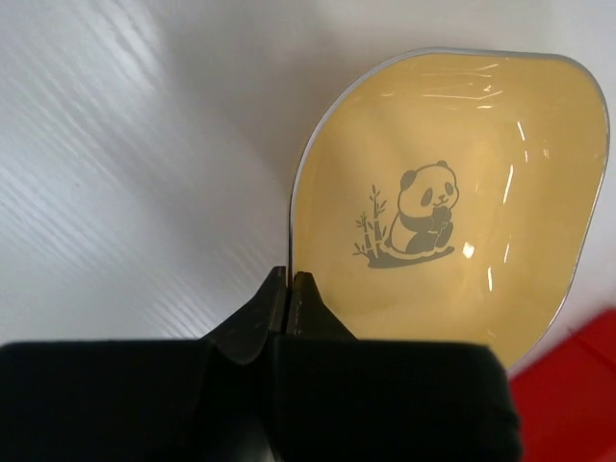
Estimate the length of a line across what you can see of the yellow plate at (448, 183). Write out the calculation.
True size ~ 12.6 cm
Edges: (300, 165), (588, 222)
Apparent size = sqrt((588 - 300)**2 + (222 - 165)**2) = 294 px
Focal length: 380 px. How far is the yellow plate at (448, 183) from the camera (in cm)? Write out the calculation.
Depth = focal length * true size / apparent size = 380 * 12.6 / 294 = 16.3 cm
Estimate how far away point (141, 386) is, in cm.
3.2
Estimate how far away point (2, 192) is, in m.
0.151
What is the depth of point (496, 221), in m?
0.176
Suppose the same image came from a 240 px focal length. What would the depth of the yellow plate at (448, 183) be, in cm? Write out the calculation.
Depth = focal length * true size / apparent size = 240 * 12.6 / 294 = 10.3 cm
